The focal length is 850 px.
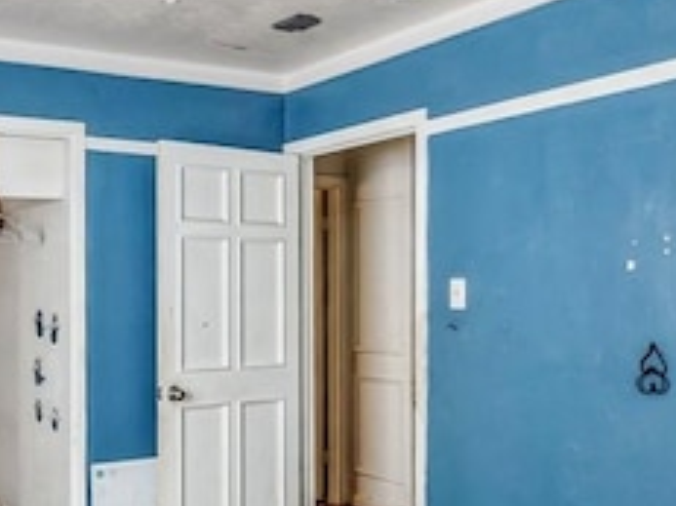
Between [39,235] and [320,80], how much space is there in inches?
62.9

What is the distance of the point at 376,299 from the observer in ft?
18.4

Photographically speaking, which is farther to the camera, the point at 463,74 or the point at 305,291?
the point at 305,291

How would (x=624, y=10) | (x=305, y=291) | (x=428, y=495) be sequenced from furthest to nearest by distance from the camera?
1. (x=305, y=291)
2. (x=428, y=495)
3. (x=624, y=10)

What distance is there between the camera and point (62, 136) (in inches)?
149

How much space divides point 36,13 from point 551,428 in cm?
252

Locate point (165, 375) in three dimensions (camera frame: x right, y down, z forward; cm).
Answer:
(-79, 56, 381)

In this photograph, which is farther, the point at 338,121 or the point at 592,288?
the point at 338,121

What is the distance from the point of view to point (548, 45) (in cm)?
340

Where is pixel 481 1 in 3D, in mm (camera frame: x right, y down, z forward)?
(508, -964, 3588)

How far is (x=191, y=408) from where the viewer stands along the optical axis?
12.7 feet

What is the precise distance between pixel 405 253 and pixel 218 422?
6.39 feet

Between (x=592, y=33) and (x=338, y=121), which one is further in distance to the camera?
(x=338, y=121)

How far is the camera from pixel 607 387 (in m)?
3.17

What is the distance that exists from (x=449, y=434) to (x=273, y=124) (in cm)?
186

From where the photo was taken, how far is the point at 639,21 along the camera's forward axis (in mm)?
3127

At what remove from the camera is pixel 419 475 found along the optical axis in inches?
149

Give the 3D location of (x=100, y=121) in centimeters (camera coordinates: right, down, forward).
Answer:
(-112, -62, 392)

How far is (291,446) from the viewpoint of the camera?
4.27m

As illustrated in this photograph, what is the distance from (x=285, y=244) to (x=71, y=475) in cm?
155

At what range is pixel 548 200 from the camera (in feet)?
11.1

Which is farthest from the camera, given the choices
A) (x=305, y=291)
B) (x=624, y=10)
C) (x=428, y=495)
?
(x=305, y=291)

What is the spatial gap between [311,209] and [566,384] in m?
1.71
